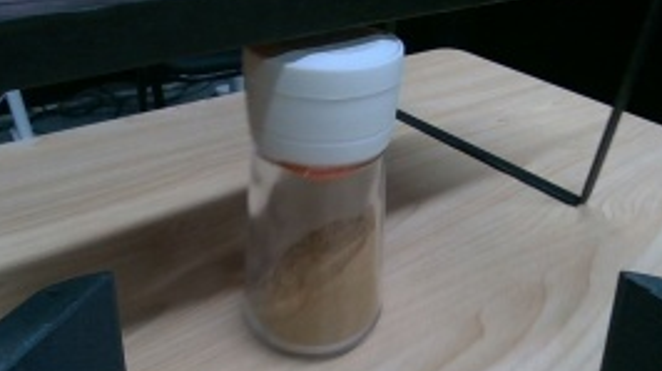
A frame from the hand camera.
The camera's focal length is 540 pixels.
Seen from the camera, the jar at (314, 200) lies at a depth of 24.1 cm.
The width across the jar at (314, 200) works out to 6.6 cm.
